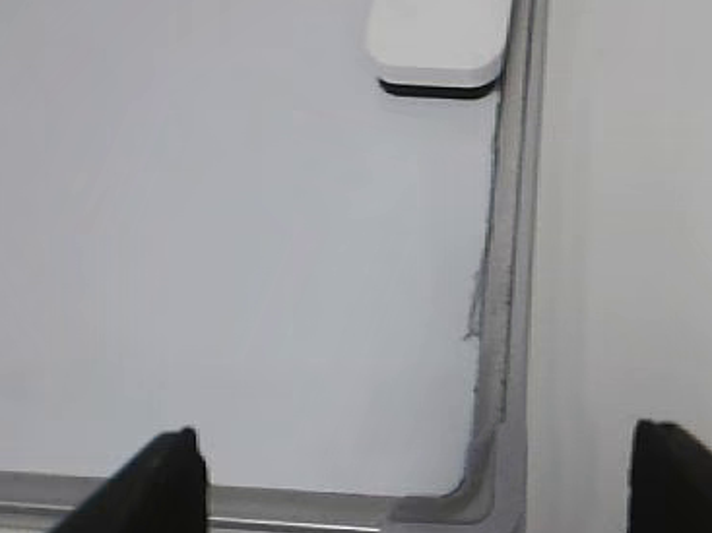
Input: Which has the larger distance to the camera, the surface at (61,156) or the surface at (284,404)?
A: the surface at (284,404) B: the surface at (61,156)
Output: B
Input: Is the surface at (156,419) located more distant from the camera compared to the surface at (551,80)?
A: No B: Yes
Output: A
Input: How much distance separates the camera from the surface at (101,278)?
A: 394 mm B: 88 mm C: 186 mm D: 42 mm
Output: A
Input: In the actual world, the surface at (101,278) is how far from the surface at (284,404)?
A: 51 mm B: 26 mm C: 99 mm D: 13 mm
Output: C
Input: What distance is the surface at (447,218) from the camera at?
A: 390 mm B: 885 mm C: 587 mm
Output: A
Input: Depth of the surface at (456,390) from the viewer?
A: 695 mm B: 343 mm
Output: B
